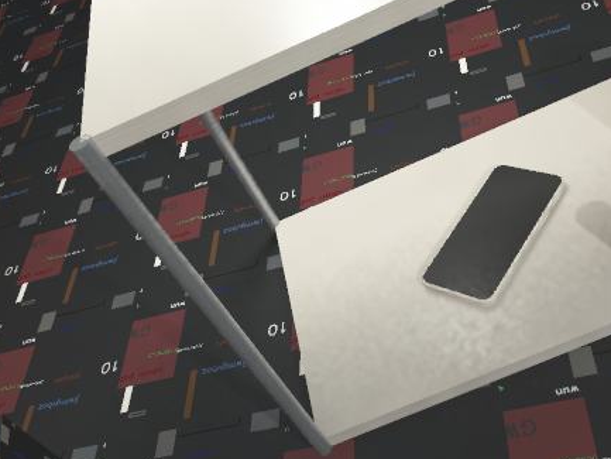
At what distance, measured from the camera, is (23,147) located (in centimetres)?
113.1

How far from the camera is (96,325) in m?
0.813

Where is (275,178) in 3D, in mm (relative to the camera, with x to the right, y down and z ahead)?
(-32, -55, 859)

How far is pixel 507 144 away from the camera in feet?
2.404

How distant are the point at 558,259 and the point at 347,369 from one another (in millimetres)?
191

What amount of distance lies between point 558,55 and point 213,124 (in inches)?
14.68

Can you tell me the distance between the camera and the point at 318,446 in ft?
1.950

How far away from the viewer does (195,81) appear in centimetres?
39.2

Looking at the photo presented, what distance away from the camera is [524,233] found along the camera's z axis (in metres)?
0.643

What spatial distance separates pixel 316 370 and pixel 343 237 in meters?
0.144

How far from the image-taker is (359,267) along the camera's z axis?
703mm

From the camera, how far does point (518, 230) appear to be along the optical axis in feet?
2.123

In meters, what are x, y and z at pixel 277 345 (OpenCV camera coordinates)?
(-0.025, 0.102, 0.698)

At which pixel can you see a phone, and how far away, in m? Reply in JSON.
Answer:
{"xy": [493, 235], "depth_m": 0.655}
